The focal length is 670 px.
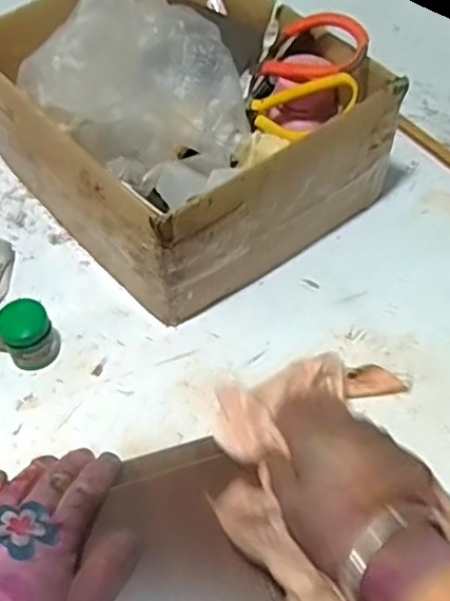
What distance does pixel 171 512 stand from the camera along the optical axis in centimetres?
41.8

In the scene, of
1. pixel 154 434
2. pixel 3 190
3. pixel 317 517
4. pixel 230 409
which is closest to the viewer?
pixel 317 517

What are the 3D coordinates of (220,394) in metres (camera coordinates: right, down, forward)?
(-0.003, 0.061, 0.427)

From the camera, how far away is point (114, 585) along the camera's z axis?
377 millimetres

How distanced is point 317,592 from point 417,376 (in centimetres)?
22.8

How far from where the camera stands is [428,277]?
0.595 metres

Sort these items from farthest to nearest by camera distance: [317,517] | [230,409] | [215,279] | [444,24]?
1. [444,24]
2. [215,279]
3. [230,409]
4. [317,517]

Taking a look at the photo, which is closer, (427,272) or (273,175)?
(273,175)

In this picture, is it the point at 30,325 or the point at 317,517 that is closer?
the point at 317,517

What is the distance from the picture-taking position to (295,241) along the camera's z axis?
0.593 m

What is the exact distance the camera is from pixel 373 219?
0.635 meters

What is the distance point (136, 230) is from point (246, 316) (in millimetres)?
125

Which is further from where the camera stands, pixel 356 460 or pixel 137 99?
pixel 137 99

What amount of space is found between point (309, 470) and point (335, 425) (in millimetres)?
33

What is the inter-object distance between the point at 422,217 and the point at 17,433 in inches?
16.03

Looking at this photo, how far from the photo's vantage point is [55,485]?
16.40 inches

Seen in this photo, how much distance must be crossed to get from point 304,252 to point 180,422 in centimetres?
20.2

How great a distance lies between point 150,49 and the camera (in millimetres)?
563

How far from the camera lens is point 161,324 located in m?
0.564

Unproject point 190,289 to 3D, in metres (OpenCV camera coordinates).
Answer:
(-0.028, -0.008, 0.533)

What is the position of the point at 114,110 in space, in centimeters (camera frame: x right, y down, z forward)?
(-8.2, -14.0, 50.6)

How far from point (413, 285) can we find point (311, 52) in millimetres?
221

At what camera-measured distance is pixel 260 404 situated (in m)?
0.424
